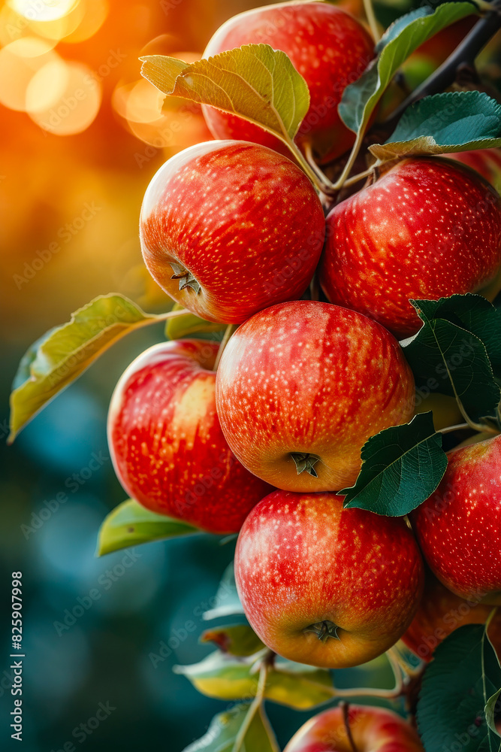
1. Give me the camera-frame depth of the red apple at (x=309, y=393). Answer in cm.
Roughly 35.7cm.
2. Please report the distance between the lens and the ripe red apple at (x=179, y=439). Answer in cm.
Roughly 41.9cm.
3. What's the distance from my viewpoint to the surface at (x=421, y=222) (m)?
0.367m from the camera.
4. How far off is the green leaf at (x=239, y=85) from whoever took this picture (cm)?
Close to 37.7cm.
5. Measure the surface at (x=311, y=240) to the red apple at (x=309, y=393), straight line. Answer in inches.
2.4in or so.
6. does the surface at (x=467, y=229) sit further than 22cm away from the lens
Yep.
